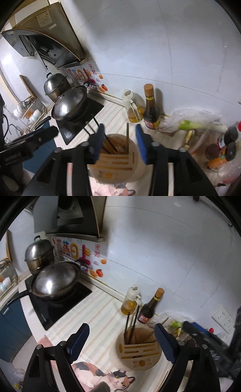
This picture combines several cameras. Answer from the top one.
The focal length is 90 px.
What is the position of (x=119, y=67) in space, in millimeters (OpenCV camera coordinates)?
(-6, -156, 385)

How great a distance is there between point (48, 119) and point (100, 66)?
517 millimetres

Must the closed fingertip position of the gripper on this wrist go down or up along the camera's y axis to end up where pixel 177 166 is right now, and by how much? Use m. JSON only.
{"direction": "down", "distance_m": 0.018}

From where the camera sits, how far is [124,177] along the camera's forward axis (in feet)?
0.539

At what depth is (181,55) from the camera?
18.4 cm

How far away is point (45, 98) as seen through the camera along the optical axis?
93.9 cm

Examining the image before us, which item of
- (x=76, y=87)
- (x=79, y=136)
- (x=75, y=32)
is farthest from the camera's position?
(x=76, y=87)

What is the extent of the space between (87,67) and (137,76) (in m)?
0.380

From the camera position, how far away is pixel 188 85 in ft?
0.757

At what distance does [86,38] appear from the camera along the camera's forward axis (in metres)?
0.357

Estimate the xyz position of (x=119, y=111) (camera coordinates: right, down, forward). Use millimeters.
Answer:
(-10, 52, 592)

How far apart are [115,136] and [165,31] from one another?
318 millimetres

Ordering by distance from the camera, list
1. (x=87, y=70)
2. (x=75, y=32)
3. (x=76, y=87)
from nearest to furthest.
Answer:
1. (x=75, y=32)
2. (x=87, y=70)
3. (x=76, y=87)

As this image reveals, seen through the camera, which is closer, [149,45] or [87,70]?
[149,45]

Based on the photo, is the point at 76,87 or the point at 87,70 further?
the point at 76,87

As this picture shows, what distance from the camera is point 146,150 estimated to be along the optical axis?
0.073 meters

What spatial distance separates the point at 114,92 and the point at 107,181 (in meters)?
0.488

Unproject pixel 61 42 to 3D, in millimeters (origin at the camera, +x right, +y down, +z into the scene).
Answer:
(-285, -293, 315)

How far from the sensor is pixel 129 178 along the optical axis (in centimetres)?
16.0

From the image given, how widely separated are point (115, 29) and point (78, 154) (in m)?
0.344

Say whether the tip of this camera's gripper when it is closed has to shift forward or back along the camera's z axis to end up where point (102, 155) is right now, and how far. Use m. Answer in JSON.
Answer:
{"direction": "forward", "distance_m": 0.091}

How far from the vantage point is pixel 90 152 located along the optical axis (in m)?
0.071

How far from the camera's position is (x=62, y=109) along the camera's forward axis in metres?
0.557

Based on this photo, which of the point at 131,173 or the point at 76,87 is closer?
the point at 131,173

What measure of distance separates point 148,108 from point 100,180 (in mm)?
299

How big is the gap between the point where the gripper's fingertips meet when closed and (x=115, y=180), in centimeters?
14.9

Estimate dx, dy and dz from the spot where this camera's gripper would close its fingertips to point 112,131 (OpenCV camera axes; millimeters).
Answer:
(-45, 123, 371)
